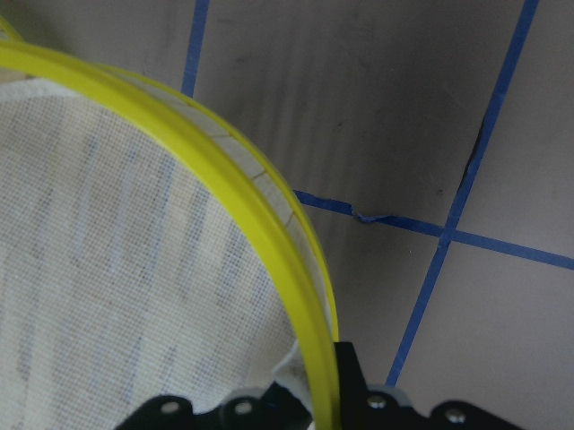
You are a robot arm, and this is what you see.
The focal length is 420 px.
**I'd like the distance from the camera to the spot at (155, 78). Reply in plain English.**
It's about 32.4 centimeters away.

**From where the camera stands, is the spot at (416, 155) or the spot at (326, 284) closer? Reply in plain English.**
It looks like the spot at (326, 284) is nearer.

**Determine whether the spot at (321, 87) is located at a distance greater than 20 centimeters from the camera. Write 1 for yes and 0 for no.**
1

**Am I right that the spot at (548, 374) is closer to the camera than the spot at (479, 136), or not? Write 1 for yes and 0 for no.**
0

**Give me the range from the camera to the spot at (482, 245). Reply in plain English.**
Maybe 34.5 centimeters.

